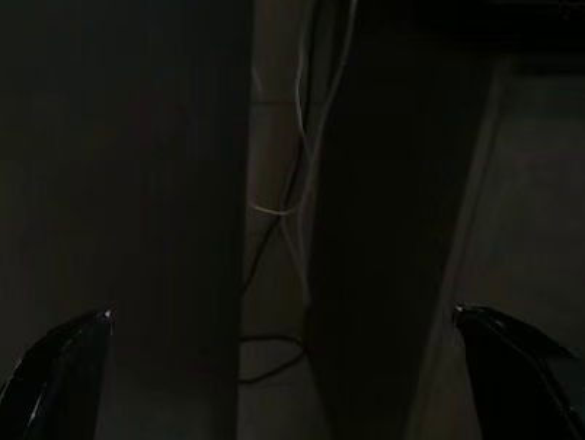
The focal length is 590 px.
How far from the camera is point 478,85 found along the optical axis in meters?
0.56

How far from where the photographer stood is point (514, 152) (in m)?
0.58

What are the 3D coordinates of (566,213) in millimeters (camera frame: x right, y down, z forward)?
(276, -7, 625)

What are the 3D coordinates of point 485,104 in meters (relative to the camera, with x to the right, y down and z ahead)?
(0.175, -0.106, 0.558)

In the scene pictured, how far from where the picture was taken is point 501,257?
641 millimetres

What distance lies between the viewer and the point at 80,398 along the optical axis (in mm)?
92

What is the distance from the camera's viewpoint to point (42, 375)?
3.23 inches

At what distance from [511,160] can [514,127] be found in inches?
1.34

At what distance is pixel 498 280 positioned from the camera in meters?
0.66

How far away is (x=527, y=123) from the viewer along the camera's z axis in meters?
0.57

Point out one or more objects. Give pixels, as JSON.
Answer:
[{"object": "dark grey fridge", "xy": [2, 217]}]

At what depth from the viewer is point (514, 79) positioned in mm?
546
